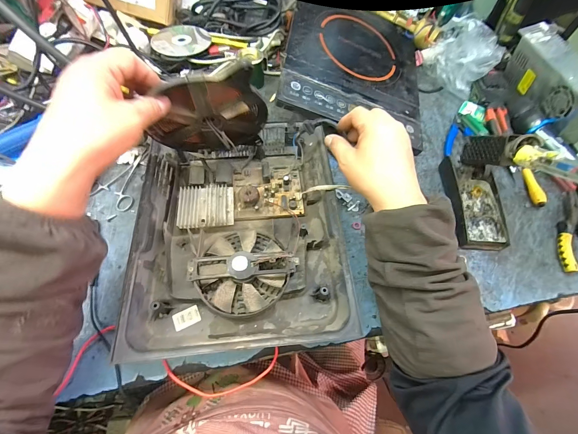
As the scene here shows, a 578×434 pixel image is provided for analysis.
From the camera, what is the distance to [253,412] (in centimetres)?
32.2

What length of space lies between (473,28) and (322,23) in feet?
0.923

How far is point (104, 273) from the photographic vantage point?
38.7 cm

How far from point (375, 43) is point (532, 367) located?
1446mm

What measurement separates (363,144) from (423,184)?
8.71 inches

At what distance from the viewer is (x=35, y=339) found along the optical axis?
23.8 centimetres

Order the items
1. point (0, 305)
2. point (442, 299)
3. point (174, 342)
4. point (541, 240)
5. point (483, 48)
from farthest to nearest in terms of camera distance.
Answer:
point (483, 48) > point (541, 240) > point (174, 342) > point (442, 299) > point (0, 305)

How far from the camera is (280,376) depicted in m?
0.437

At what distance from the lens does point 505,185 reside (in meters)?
0.479

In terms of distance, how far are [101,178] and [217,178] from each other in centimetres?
19.8

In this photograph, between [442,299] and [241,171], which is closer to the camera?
[442,299]

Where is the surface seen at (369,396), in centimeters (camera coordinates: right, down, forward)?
(15.3, 34.1, 51.3)

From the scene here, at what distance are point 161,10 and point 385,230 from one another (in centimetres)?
64.3

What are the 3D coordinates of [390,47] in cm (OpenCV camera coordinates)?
(21.5, -35.8, 57.8)

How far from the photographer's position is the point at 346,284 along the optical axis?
34.4cm

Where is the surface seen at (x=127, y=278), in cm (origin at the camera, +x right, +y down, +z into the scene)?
(-19.6, 7.5, 33.8)

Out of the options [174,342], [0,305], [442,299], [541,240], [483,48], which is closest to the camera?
[0,305]

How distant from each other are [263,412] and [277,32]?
69.5 centimetres

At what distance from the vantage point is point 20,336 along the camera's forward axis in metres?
0.228

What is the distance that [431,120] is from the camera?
22.10 inches

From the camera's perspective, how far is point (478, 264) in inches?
16.05

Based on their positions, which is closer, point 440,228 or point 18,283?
point 18,283

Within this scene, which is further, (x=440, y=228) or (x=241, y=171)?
(x=241, y=171)
